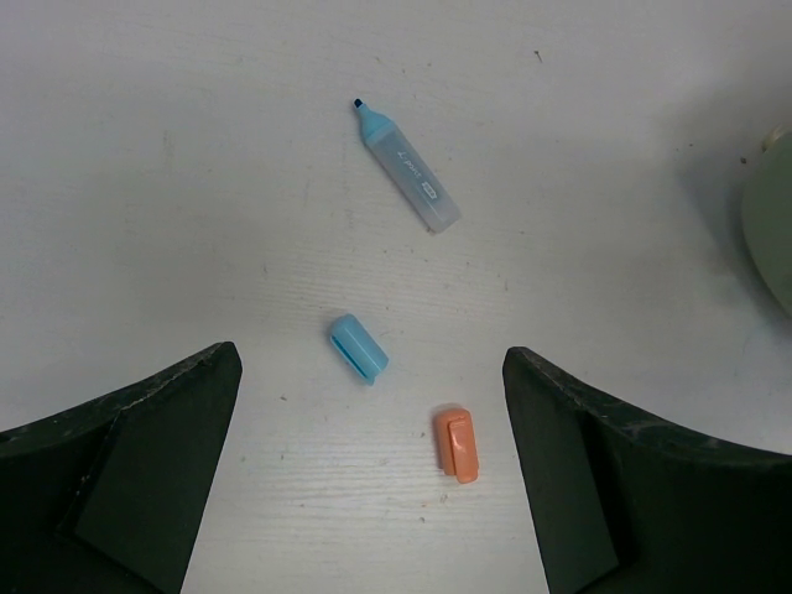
The Euclidean distance from the gripper fingertips to the orange cap at 452,423 is 18.5 cm.
Horizontally, the blue cap at 350,337 is offset from the gripper to the left.
Laterally, the blue marker at 384,136 lies away from the gripper tips by 0.2 cm to the right.
The remaining forward travel before the fingers are even with the blue cap at 350,337 is 8.9 cm.
